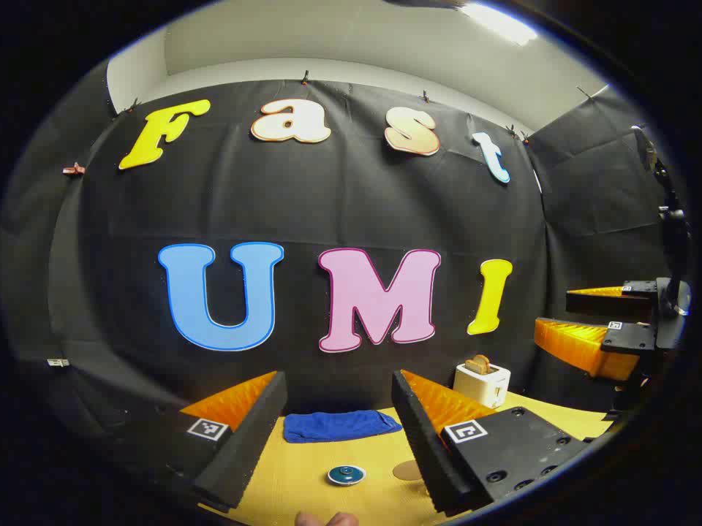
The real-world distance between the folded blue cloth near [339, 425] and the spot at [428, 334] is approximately 17.4 in.
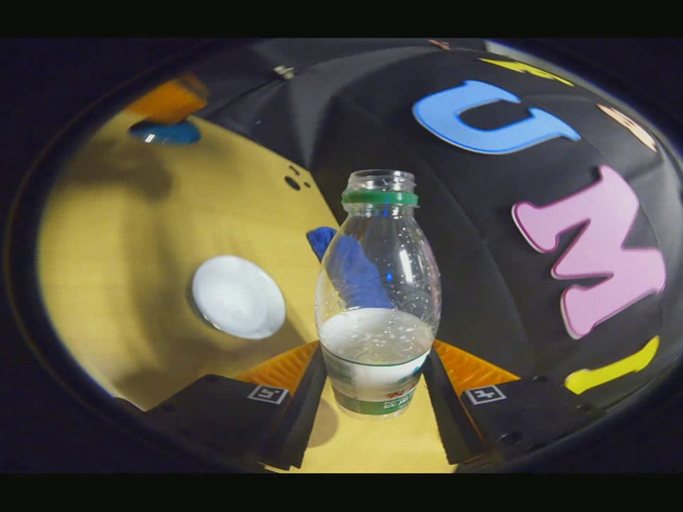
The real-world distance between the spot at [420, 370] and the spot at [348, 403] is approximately 2.2 in.
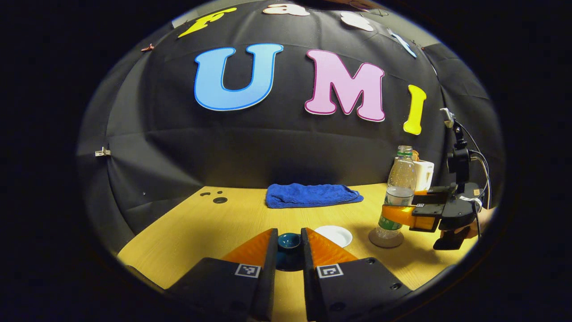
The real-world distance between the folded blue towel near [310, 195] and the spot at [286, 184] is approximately 5.0 in.
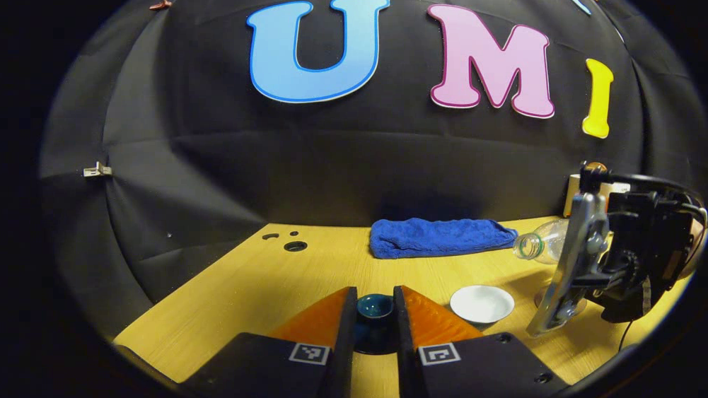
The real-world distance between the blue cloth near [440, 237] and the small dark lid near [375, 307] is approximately 16.3 in.
